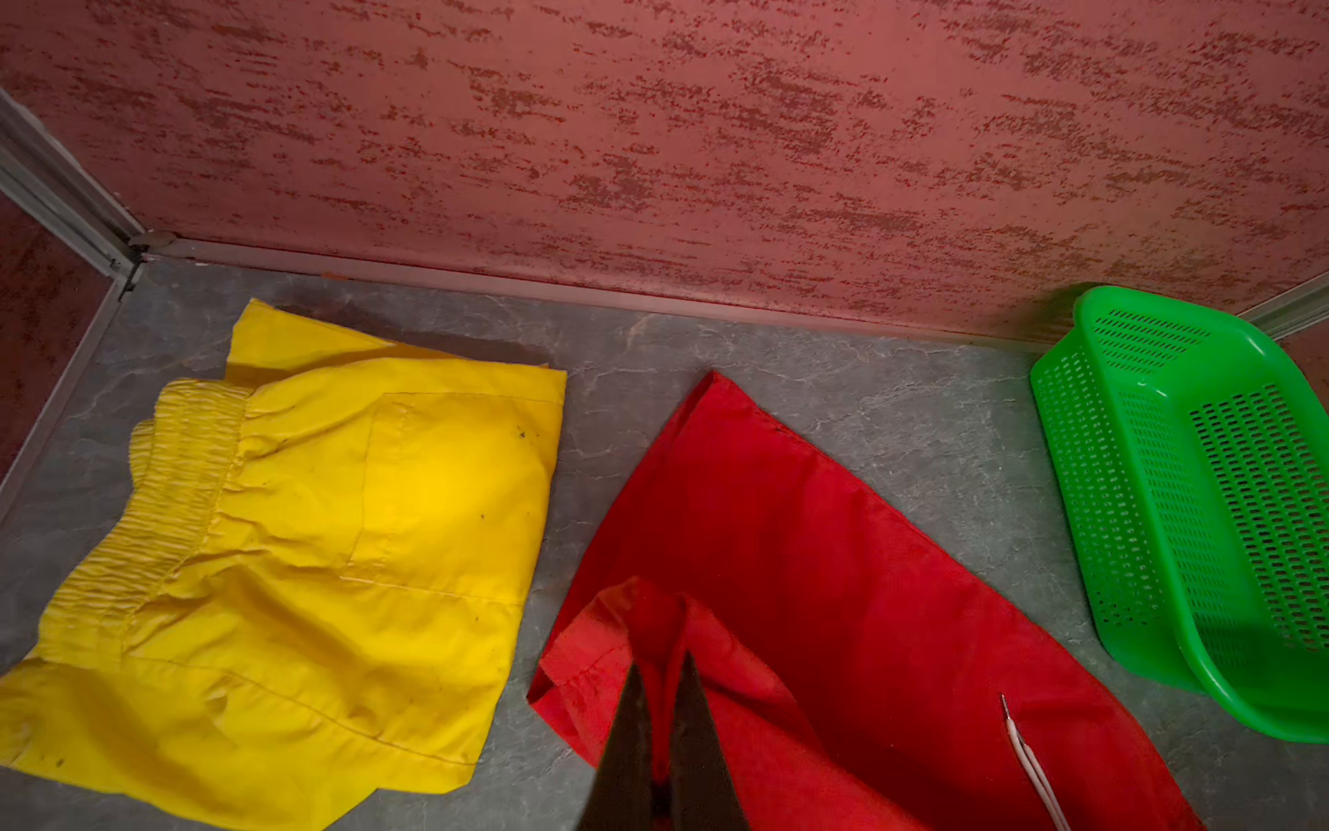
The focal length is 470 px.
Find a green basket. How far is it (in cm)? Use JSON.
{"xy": [1179, 408], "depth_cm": 55.8}
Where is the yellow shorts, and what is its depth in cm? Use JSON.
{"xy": [270, 662], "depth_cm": 27.5}
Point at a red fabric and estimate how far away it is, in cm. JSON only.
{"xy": [851, 624], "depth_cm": 39.0}
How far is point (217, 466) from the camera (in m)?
0.31
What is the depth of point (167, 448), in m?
0.31
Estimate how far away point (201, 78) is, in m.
0.31
